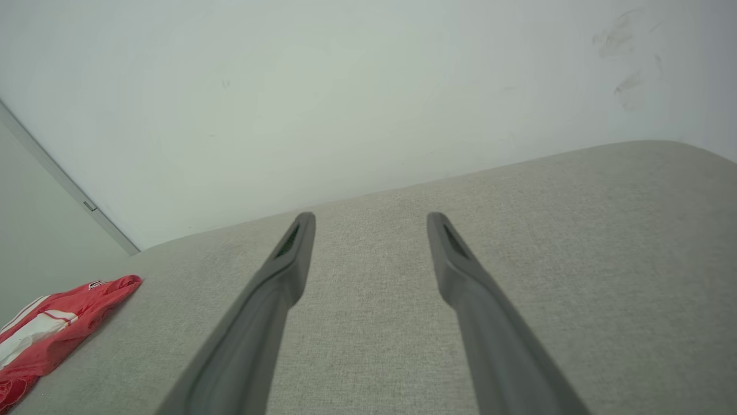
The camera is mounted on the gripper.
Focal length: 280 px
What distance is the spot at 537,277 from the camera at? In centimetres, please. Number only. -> 25.1
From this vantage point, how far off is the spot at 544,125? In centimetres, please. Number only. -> 56.1
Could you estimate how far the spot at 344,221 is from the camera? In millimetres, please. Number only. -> 437
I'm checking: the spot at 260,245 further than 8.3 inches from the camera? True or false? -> True
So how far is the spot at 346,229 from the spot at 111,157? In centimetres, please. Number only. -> 76.9
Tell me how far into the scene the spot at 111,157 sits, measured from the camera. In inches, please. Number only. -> 29.5
